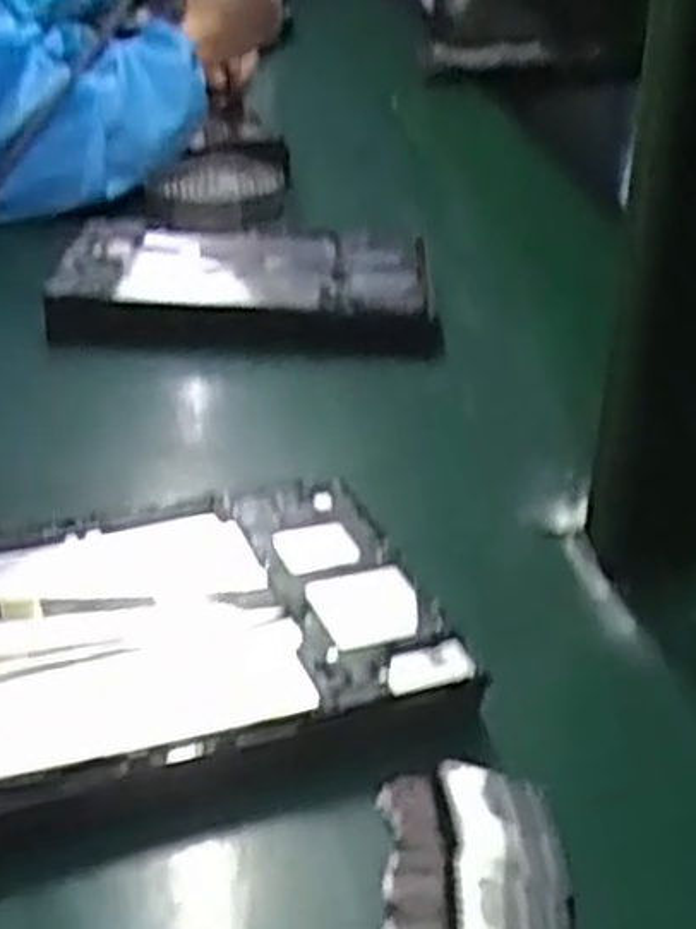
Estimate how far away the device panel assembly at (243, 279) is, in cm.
84.1
